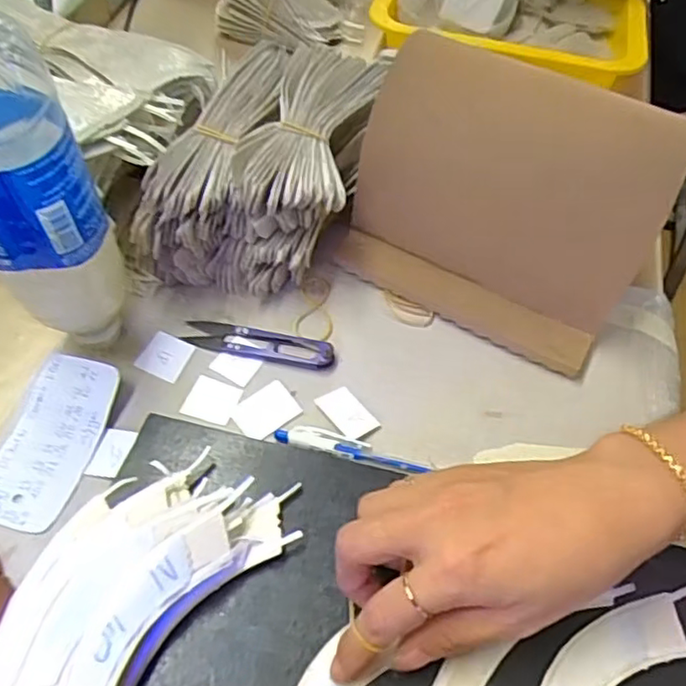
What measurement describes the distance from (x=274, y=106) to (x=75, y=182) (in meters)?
0.20

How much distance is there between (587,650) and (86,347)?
0.33 meters

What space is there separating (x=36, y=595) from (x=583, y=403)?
1.054ft

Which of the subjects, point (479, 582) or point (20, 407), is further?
point (20, 407)

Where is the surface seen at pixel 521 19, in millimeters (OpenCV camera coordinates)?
(176, -319, 635)

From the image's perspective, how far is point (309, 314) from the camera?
438mm

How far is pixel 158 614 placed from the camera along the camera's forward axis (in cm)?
28.5

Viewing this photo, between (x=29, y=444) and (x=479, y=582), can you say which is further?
(x=29, y=444)

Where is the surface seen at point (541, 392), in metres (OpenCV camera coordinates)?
(0.126, 0.032, 0.410)

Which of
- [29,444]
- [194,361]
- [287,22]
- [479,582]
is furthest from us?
[287,22]

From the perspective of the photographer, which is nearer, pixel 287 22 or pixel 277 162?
pixel 277 162

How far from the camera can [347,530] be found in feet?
0.94

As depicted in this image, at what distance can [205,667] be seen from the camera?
0.29 metres

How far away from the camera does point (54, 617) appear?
0.28 m

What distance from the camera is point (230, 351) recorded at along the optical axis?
1.368 ft

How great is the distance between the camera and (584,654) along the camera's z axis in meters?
0.30

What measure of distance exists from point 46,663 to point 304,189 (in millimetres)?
274

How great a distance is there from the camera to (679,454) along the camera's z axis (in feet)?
0.94

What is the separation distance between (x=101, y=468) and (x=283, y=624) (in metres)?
0.14

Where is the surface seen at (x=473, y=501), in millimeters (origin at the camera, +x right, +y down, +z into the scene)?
(56, 68, 277)

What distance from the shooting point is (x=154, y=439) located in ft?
1.18

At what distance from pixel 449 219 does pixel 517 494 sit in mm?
214

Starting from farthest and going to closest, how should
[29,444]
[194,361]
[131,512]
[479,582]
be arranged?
1. [194,361]
2. [29,444]
3. [131,512]
4. [479,582]
